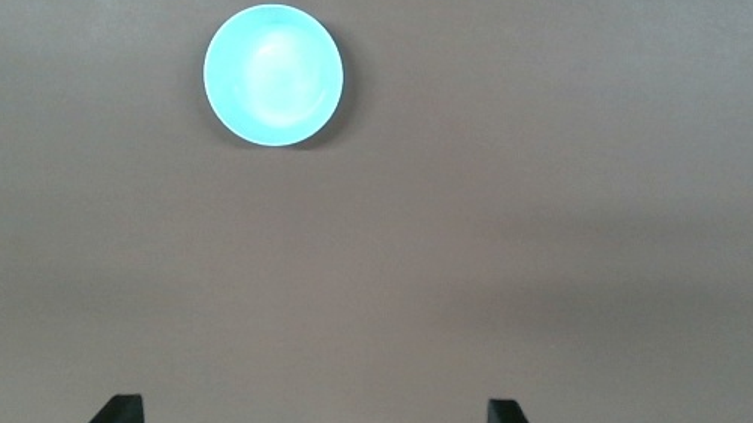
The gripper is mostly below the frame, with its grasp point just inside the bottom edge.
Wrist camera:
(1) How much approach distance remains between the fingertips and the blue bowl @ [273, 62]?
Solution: 38.7cm
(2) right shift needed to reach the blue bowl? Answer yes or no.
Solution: No
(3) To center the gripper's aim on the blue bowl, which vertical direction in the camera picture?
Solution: Up
